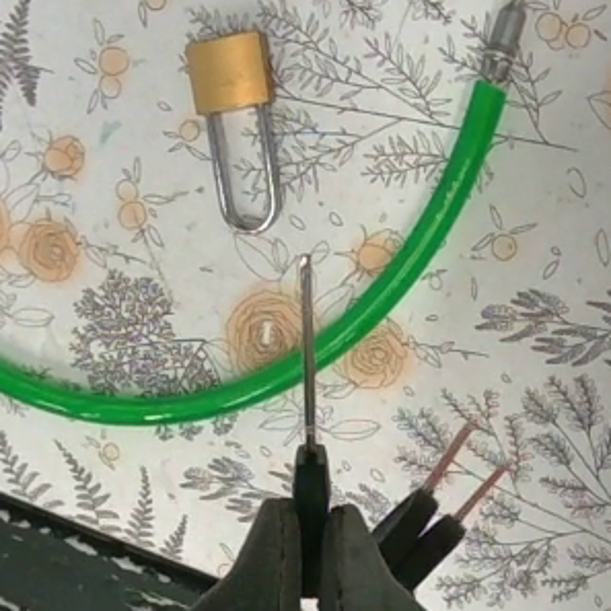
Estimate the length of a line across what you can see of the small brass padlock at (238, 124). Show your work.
Physical span ≈ 7.2 cm
Opposite edges: (224, 38), (256, 231)
Span in the image = sqrt((256 - 224)^2 + (231 - 38)^2) = 196 px
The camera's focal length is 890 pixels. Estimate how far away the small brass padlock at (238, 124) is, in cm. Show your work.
Depth = focal length * physical span / span in the image = 890 * 7.2 / 196 = 32.7 cm
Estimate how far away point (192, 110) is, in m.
0.35
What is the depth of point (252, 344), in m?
0.36
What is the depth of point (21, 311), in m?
0.39
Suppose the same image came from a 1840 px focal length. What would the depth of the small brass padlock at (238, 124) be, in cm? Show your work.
Depth = focal length * physical span / span in the image = 1840 * 7.2 / 196 = 67.6 cm
